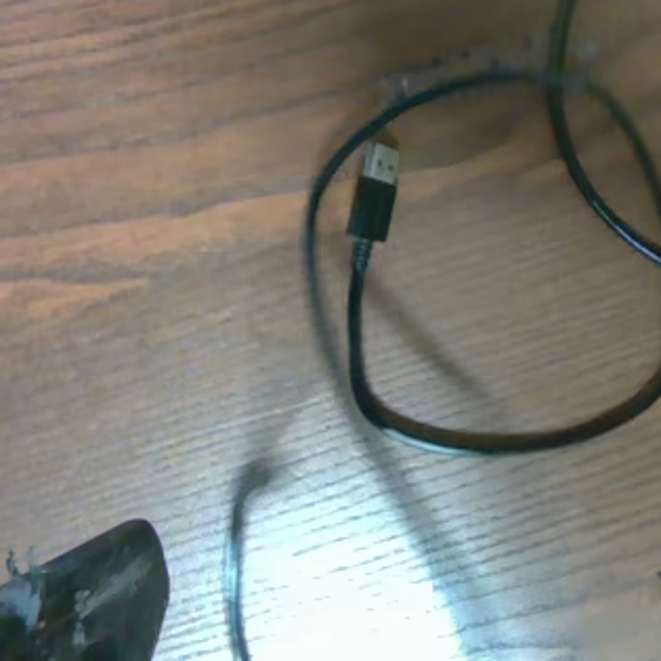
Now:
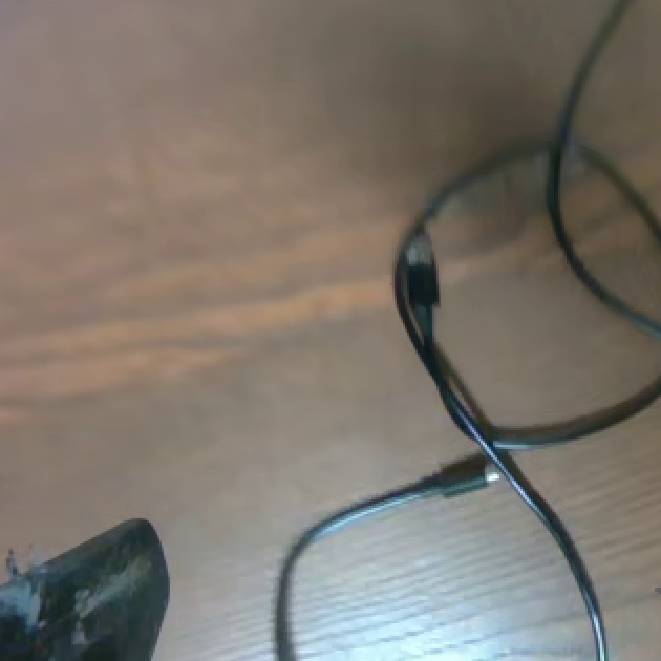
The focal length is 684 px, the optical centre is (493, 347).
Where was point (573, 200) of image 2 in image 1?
[579, 91]
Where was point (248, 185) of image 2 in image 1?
[134, 51]
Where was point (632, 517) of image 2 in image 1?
[634, 491]
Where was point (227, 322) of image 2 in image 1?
[116, 244]
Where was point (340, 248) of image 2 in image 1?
[269, 146]
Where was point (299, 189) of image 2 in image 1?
[207, 60]
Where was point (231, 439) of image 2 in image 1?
[131, 399]
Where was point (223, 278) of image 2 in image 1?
[106, 182]
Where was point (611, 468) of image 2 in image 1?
[612, 435]
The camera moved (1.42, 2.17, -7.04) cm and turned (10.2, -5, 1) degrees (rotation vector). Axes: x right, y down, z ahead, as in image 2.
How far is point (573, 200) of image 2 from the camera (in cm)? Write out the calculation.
In image 1: (579, 91)
Lens distortion: small
With the camera's turn undone = (579, 91) rotated by (-10.2, 5, -1) degrees = (632, 218)
Parallax in x = 632 − 573 = 59 px
Pixels from centre = 632 − 493 = 139 px
Depth = (focal length × move right − pixels from centre × move ahead) / parallax = (684 × 1.42 − 139 × (-7.04)) / 59 = (971.28 − (-978.56)) / 59 = 1949.84 / 59 = 33.0 cm
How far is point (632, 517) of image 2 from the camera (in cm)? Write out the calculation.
In image 1: (634, 491)
Lens distortion: small
With the camera's turn undone = (634, 491) rotated by (-10.2, 5, -1) degrees = (711, 626)
Parallax in y = 626 − 517 = 109 px
Pixels from centre = 626 − 347 = 279 px
Depth = (focal length × move down − pixels from centre × move ahead) / parallax = (684 × 2.17 − 279 × (-7.04)) / 109 = (1484.28 − (-1964.16)) / 109 = 3448.44 / 109 = 31.6 cm
